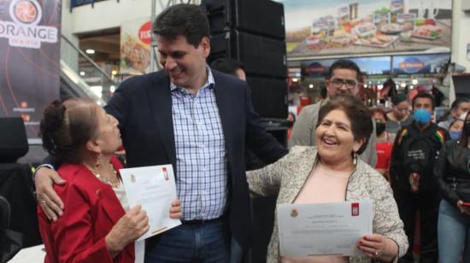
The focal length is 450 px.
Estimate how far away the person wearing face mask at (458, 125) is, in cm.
499.2
